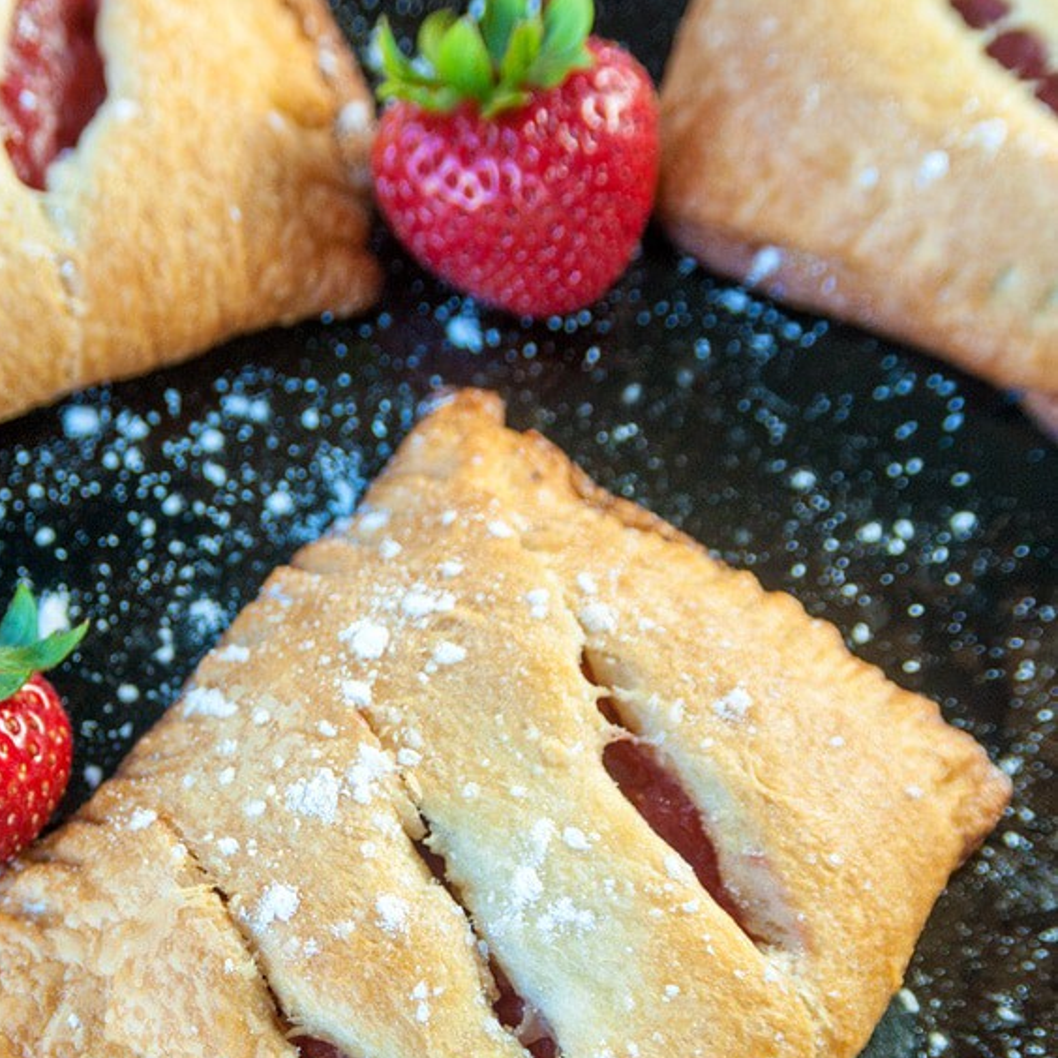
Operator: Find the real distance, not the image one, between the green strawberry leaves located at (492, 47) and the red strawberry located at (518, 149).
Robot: 0.5 inches
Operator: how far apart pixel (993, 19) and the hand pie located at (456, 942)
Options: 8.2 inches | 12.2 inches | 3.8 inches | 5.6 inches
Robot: 5.6 inches
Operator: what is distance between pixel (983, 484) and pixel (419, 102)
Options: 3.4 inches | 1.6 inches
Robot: 3.4 inches
